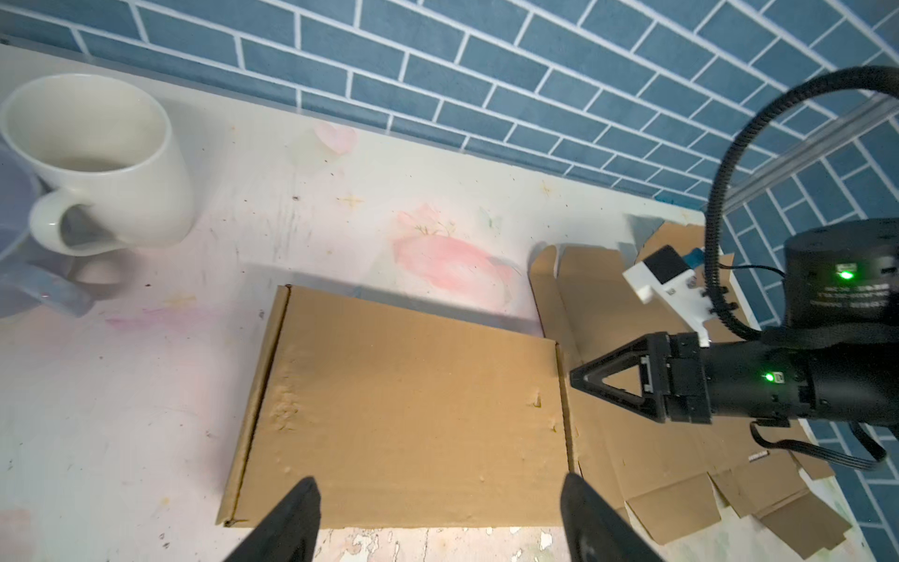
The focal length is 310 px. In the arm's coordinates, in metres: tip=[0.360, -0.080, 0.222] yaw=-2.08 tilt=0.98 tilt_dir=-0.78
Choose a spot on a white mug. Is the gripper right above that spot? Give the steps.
White mug: at (97, 160)
Going straight down, the gripper lands at: (352, 482)
Gap right in the image ≈ -0.223 m
Gap up in the image ≈ 0.218 m
Image right, in the arm's axes = (cos(yaw), sin(yaw)) = (cos(-2.08), sin(-2.08)) = (-0.487, -0.873)
Image up, in the arm's axes = (-sin(yaw), cos(yaw)) = (0.873, -0.487)
Move = gap right × image right + gap up × image up = -0.223 × (-0.487, -0.873) + 0.218 × (0.873, -0.487) = (0.299, 0.089) m
Goal = tip + move = (0.360, -0.080) + (0.299, 0.089) = (0.659, 0.009) m
Length of the move = √(0.299² + 0.089²) = 0.312 m
Lined up (within 0.02 m)? 0.312 ≥ 0.02, so no
